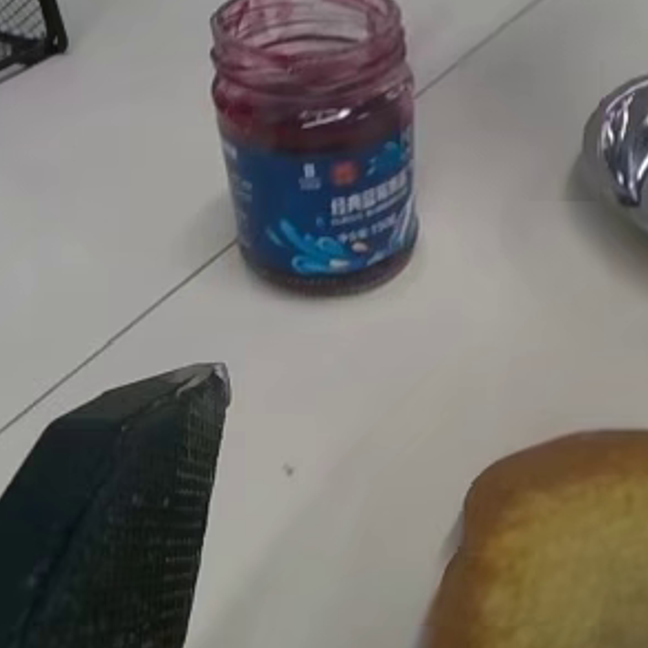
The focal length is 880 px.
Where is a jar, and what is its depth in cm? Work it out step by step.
Pixel: (312, 87)
Endpoints: (221, 139), (411, 134)
Span in the image = sqrt((411 - 221)^2 + (139 - 134)^2) = 190 px
Physical span: about 5.3 cm
Distance = focal length * physical span / span in the image = 880 * 5.3 / 190 = 24.5 cm
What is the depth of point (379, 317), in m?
0.269
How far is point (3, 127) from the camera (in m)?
0.356
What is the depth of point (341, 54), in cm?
22.9
